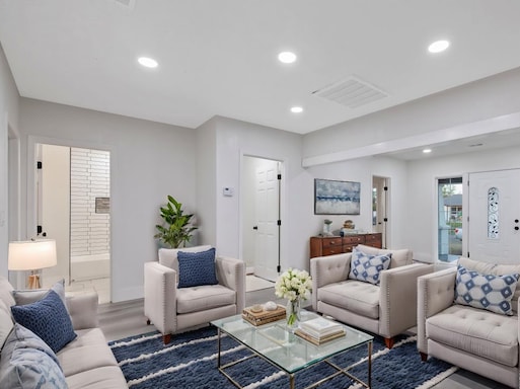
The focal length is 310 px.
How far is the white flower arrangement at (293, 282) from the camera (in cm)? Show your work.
Edge pixels: (274, 285), (312, 285)
Actual size ≈ 27.2 cm
Apparent size = 312 - 274 = 38 px
Distance = focal length * actual size / apparent size = 310 * 27.2 / 38 = 221.9 cm
